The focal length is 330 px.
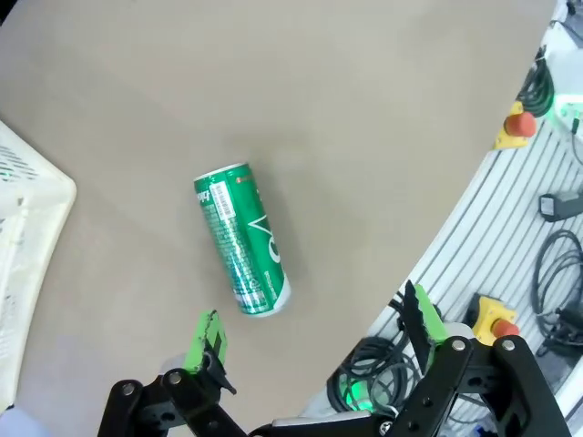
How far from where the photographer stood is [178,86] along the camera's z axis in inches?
11.31

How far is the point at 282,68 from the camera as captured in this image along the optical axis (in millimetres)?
296

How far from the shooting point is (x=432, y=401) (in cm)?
7.2

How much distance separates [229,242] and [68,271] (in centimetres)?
20.2

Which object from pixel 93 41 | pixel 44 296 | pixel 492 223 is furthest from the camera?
pixel 492 223

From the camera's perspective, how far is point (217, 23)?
28.0 centimetres

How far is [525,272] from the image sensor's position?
524mm

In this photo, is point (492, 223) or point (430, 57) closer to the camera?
point (430, 57)

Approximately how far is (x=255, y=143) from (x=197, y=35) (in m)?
0.127

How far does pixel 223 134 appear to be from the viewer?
0.987 ft

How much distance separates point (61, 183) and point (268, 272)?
22.6 cm

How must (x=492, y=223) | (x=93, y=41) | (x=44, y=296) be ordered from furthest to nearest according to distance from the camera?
(x=492, y=223)
(x=44, y=296)
(x=93, y=41)

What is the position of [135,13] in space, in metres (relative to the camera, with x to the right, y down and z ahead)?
(-0.164, -0.220, 0.266)

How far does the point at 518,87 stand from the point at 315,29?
26.7 cm

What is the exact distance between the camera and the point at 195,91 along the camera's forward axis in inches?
11.43

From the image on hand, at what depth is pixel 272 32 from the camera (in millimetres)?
288

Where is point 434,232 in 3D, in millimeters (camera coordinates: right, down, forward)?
(155, 10, 341)

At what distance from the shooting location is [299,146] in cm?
31.1

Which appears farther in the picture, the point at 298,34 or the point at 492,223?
the point at 492,223

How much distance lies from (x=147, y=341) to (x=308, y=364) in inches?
7.24

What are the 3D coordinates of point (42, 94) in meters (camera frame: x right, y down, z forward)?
(-0.276, -0.143, 0.267)

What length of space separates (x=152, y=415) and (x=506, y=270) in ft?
2.021
